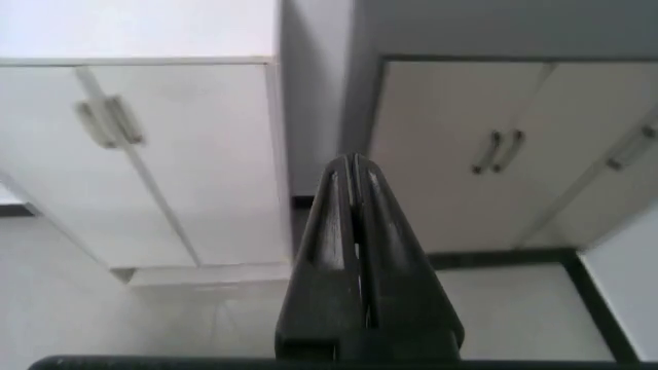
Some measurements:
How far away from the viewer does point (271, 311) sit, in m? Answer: 1.060 m
